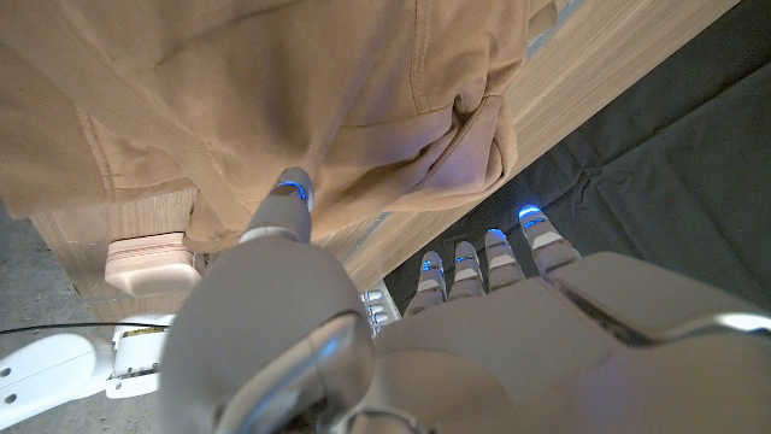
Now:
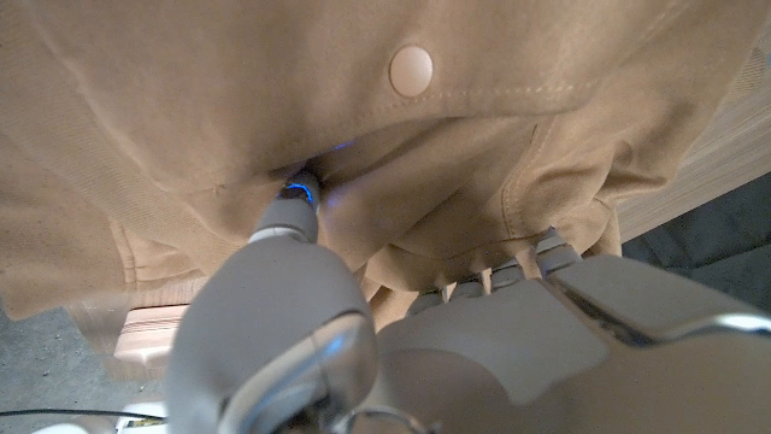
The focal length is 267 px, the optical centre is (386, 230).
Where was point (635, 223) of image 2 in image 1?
[547, 131]
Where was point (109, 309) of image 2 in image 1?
[90, 242]
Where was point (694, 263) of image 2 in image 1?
[603, 161]
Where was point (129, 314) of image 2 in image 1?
[110, 245]
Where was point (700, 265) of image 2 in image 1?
[607, 162]
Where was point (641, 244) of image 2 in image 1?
[565, 151]
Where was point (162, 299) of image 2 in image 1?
[139, 229]
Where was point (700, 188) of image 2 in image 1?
[597, 89]
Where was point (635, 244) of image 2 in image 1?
[561, 152]
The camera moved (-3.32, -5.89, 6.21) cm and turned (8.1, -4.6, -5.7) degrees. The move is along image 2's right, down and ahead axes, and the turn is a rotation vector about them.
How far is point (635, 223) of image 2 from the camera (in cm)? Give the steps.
Same point in image 1: (547, 131)
Lens distortion: small, but non-square pixels can throw off triangulation
Estimated depth: about 41.0 cm
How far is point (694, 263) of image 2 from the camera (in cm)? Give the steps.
Same point in image 1: (603, 161)
Lens distortion: small
Corrected for the turn = (603, 161) rotated by (-8.1, 4.6, 5.7) degrees = (640, 220)
Disparity in x = 640 - 694 = -54 px
Pixels from centre = 640 - 386 = 254 px
Depth = (focal length * move right - pixels from centre * move ahead) / disparity = (267 * (-3.32) - 254 * 6.21) / (-54) = (-886.44 - 1577.34) / (-54) = -2463.78 / (-54) = 45.6 cm
